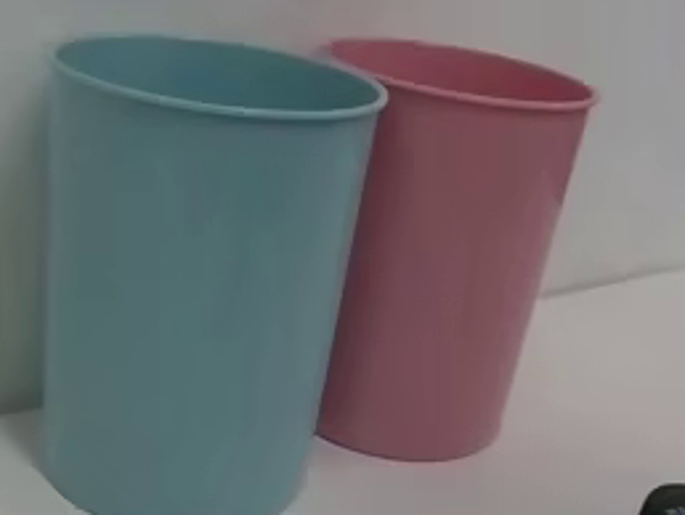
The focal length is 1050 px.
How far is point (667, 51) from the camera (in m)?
0.850
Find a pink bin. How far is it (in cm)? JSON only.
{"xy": [450, 248], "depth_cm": 56.9}
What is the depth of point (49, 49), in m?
0.539
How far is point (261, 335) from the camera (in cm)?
49.5
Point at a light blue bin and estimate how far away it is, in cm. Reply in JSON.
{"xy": [200, 280], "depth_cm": 47.2}
